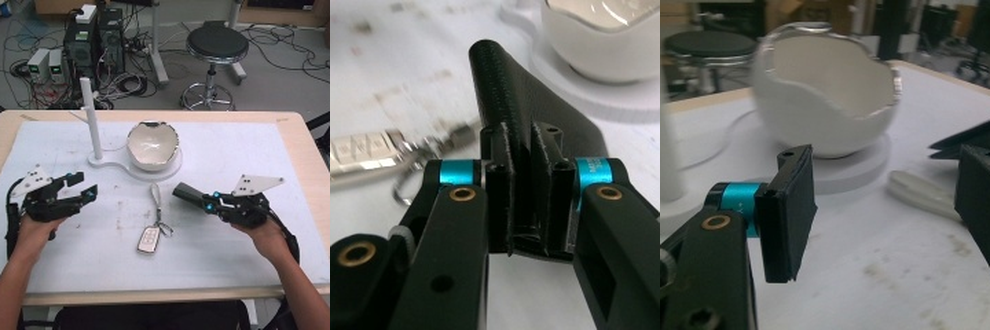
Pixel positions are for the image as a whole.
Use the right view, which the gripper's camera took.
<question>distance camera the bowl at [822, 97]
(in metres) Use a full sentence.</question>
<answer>The bowl at [822, 97] lies at roughly 0.220 metres from the camera.</answer>
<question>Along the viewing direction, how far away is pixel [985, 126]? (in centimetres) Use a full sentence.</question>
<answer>Pixel [985, 126] appears at a camera distance of 24.5 centimetres.</answer>
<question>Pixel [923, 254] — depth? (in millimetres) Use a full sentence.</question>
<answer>The estimated depth of pixel [923, 254] from the camera is 211 millimetres.</answer>
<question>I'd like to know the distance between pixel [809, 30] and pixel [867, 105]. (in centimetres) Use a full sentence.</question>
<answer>The direct distance between pixel [809, 30] and pixel [867, 105] works out to 9.4 centimetres.</answer>
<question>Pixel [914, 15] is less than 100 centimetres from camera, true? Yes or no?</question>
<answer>no</answer>
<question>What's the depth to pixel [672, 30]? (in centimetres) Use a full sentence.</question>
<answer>Pixel [672, 30] is at a depth of 172.5 centimetres.</answer>
